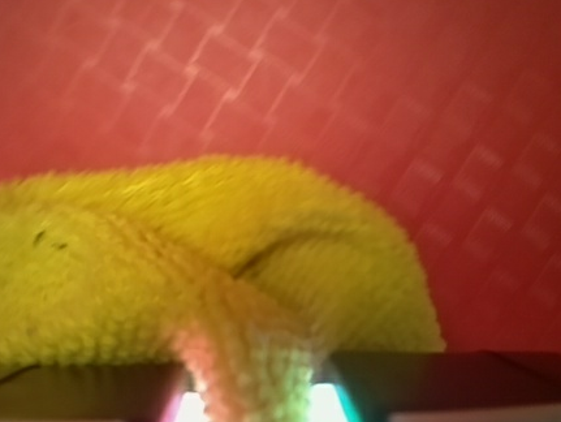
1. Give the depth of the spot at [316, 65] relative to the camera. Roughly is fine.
9 cm.
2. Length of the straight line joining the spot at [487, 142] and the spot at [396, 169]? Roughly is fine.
2 cm.
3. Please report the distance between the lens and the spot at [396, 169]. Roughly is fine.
9 cm.
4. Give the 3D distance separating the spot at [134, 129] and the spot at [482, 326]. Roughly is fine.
9 cm.
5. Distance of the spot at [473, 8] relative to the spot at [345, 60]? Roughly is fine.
3 cm.
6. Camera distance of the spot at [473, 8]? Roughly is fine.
9 cm.
